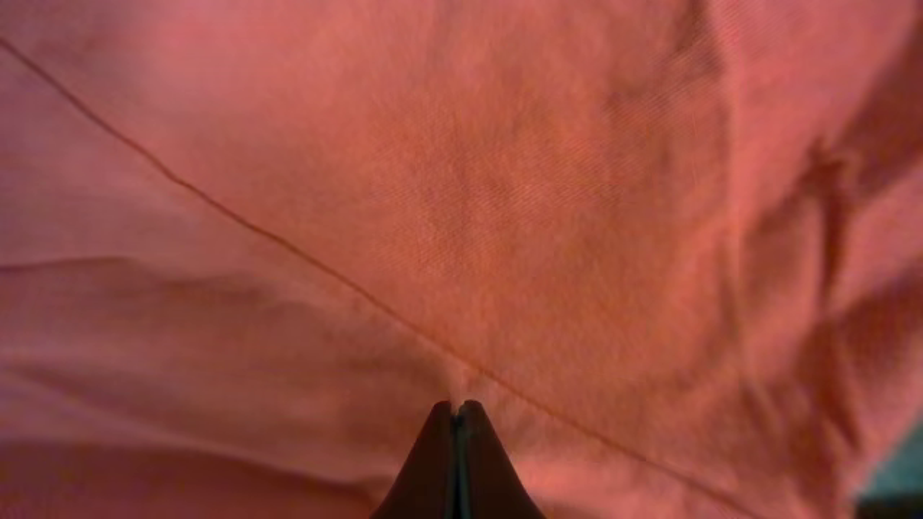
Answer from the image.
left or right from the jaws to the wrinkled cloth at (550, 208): right
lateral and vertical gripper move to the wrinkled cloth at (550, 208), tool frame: 0.020 m right, then 0.037 m up
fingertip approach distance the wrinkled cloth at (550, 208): 0.028 m
